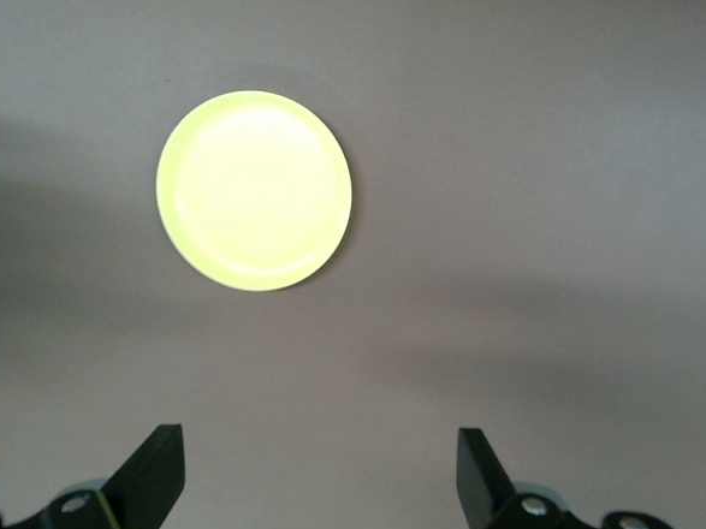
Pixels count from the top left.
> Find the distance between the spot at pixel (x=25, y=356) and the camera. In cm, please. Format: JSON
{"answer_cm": 49.4}
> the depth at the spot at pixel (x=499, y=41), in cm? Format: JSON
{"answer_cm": 41.0}
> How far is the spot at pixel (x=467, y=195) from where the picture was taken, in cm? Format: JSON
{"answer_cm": 43.4}
